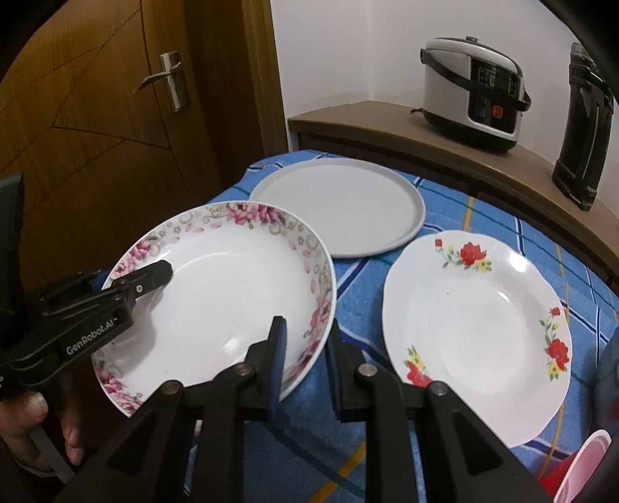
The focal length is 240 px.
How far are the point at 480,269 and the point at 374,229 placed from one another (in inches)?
4.43

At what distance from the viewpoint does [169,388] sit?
0.06 meters

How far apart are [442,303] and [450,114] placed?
337 mm

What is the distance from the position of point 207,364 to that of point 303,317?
68 mm

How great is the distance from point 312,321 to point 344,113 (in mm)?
476

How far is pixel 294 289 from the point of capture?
15.4cm

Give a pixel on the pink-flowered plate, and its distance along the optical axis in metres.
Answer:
(228,286), 0.165 metres

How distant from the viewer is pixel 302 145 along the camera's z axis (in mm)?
459

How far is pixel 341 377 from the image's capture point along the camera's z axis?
0.08 meters

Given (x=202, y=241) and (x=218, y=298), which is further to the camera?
(x=202, y=241)

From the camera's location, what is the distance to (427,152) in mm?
297

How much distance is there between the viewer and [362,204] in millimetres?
256

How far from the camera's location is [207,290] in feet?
0.54

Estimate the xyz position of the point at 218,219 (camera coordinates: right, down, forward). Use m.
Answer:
(-0.071, -0.039, 0.191)

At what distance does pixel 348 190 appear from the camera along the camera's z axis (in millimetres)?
276

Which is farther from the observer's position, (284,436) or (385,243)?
(385,243)

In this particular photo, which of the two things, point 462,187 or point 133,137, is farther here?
point 133,137

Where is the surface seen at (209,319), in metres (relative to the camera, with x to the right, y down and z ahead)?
(-0.063, 0.037, 0.150)
